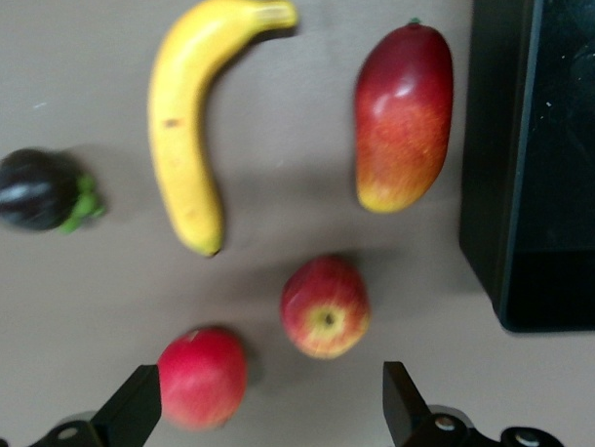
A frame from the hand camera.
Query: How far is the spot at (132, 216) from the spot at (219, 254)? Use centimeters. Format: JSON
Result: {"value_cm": 8.0}
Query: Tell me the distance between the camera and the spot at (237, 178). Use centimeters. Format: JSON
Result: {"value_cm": 30.1}
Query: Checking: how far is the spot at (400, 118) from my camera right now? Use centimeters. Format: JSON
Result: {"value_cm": 22.7}
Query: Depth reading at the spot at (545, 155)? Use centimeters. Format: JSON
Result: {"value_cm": 28.2}
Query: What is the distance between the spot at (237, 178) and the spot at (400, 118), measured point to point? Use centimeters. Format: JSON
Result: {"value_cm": 13.5}
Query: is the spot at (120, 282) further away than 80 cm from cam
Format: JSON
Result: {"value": false}
